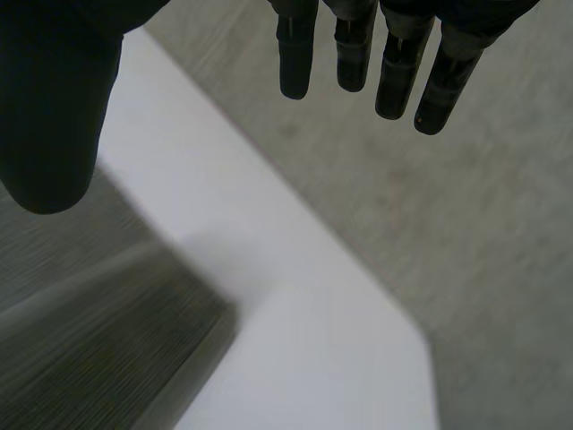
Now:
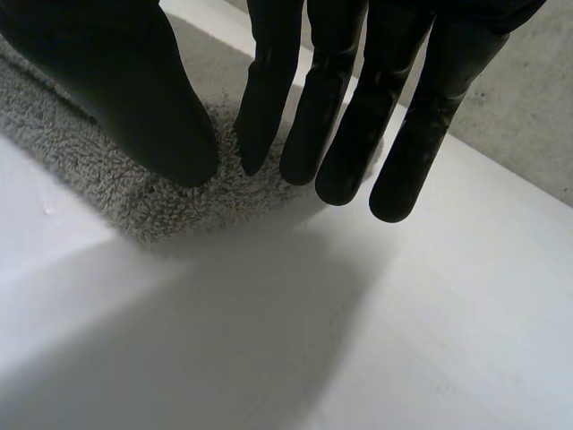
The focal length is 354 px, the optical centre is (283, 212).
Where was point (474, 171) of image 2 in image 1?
[258, 198]
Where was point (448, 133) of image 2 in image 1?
[261, 156]
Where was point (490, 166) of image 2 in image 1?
[281, 195]
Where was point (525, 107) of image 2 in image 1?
[322, 150]
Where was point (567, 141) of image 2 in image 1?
[346, 186]
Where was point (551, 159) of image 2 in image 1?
[333, 199]
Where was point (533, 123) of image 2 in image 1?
[325, 165]
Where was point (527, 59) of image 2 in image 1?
[329, 109]
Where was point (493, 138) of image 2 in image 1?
[295, 170]
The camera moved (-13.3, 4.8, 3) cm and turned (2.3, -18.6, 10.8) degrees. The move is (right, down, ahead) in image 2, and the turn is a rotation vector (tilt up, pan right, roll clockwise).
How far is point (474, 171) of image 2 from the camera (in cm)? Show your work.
Match in image 1: (258, 198)
Lens distortion: small
Corrected for the turn = (258, 198) rotated by (-2.3, 18.6, -10.8) degrees = (373, 206)
Disparity in x = 373 - 474 = -101 px
Pixels from centre = 373 - 283 = 90 px
Depth = (focal length * move right - pixels from centre * move ahead) / disparity = (354 * (-13.3) - 90 * 3) / (-101) = (-4708.2 - 270) / (-101) = -4978.2 / (-101) = 49.3 cm
